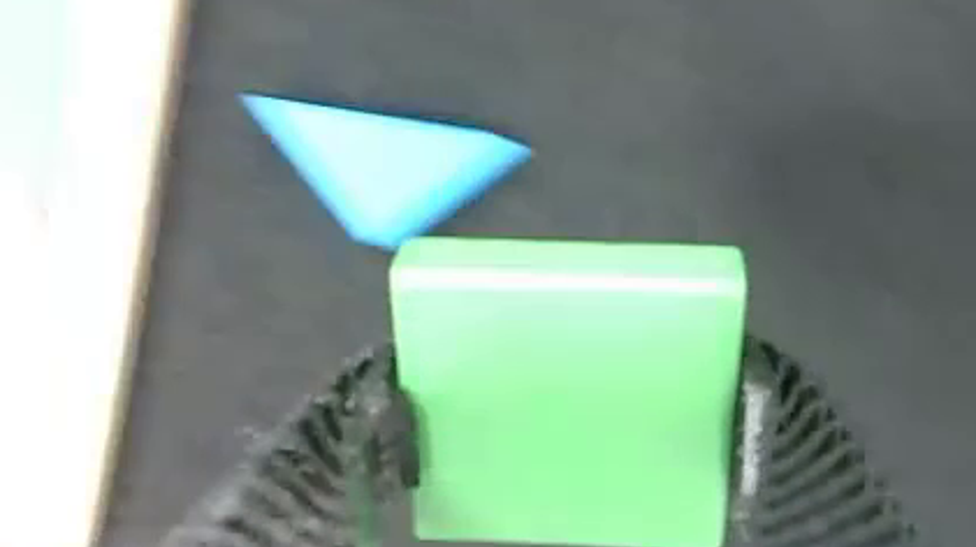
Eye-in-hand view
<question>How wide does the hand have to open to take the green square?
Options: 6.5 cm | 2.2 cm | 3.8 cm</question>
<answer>3.8 cm</answer>
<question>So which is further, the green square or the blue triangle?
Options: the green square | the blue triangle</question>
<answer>the blue triangle</answer>
